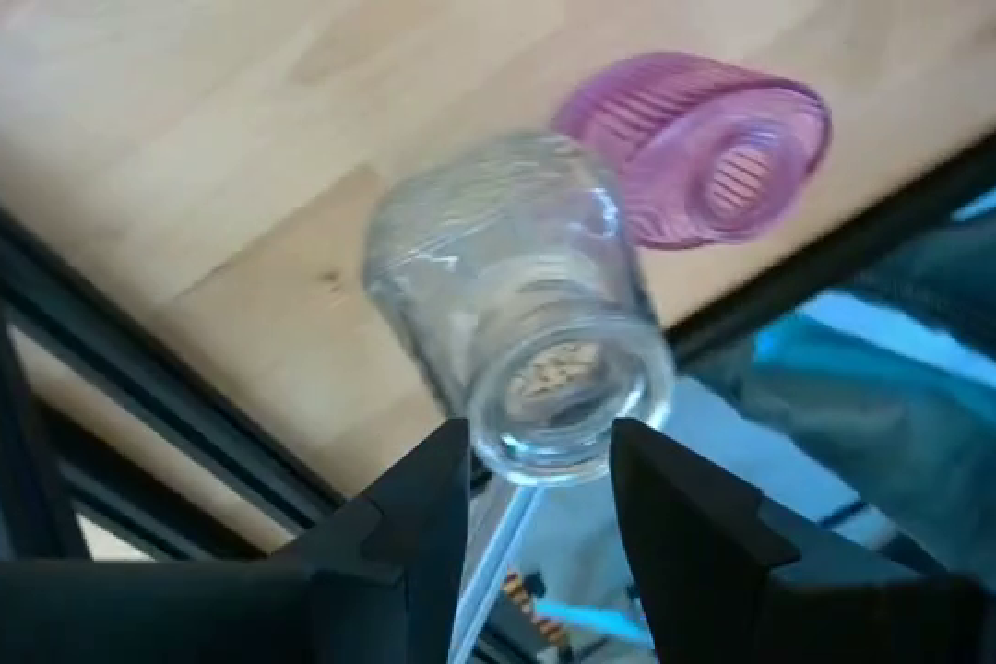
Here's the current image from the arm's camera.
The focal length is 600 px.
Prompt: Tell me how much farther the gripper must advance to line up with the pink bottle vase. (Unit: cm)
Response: roughly 7.7 cm

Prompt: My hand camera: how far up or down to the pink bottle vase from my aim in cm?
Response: up 5.3 cm

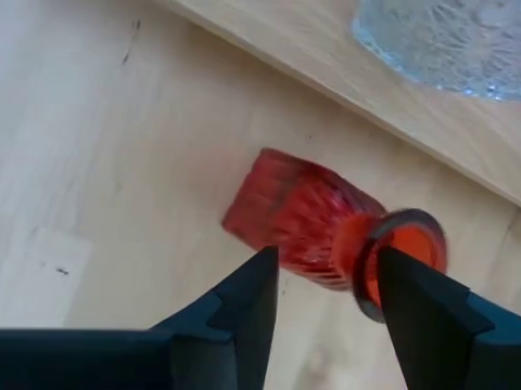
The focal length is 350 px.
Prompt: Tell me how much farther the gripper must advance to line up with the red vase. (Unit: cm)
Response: roughly 2.7 cm

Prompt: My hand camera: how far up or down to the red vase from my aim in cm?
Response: up 0.6 cm

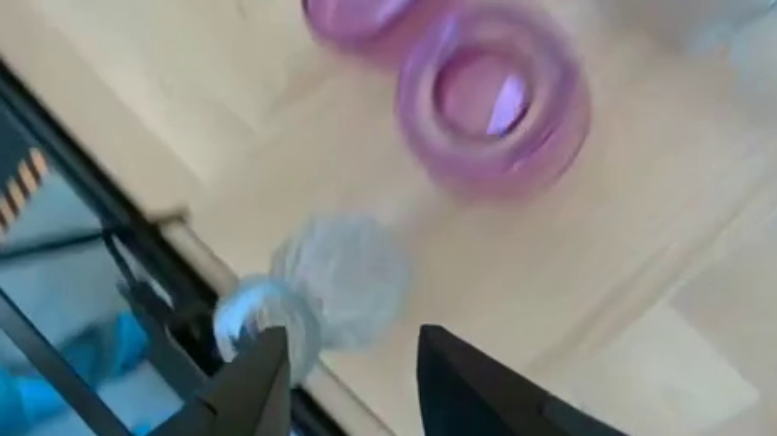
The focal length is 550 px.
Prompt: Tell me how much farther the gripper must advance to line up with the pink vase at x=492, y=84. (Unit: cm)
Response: roughly 13.4 cm

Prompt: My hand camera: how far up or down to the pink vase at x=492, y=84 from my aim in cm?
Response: up 4.5 cm

